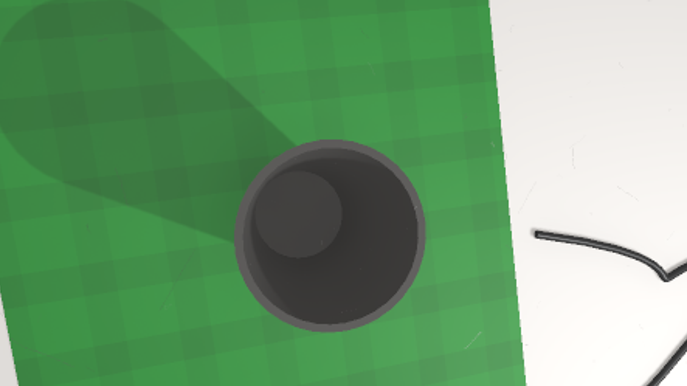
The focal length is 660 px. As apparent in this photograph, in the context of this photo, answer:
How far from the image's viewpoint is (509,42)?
0.343m

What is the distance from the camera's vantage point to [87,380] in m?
0.310

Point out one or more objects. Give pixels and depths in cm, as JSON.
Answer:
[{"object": "cup", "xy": [329, 236], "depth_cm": 32.5}]

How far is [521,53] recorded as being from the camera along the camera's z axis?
34.5cm

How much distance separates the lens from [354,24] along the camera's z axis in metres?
0.326

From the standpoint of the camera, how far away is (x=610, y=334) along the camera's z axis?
14.39 inches

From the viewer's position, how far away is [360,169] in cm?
26.2

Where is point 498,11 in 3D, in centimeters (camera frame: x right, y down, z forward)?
(8.1, -9.4, 34.1)

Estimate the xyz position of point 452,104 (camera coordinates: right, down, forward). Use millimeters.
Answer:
(56, -46, 338)

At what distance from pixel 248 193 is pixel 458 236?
0.495 ft

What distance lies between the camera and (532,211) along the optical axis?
0.351 m

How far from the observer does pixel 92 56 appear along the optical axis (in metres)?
0.303
